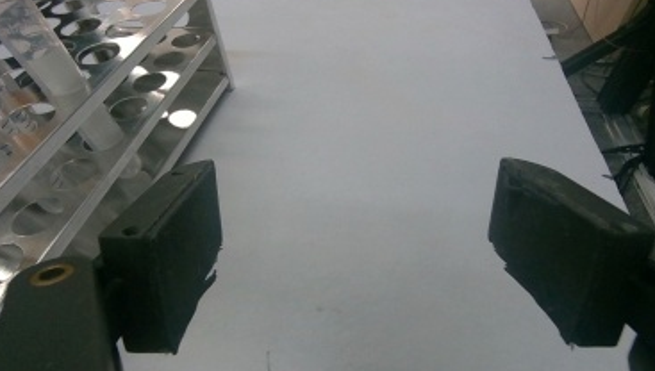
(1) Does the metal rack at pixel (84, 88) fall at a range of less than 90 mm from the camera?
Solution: No.
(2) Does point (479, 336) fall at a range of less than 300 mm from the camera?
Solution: Yes.
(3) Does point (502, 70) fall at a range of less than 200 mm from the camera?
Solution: No.
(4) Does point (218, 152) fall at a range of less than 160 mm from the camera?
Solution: No.
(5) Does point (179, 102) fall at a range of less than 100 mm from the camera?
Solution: No.
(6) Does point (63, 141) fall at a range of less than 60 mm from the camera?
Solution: No.
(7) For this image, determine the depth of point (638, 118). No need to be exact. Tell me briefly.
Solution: It's 1191 mm away.
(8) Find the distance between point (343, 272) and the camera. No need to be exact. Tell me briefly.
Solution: Roughly 180 mm from the viewpoint.
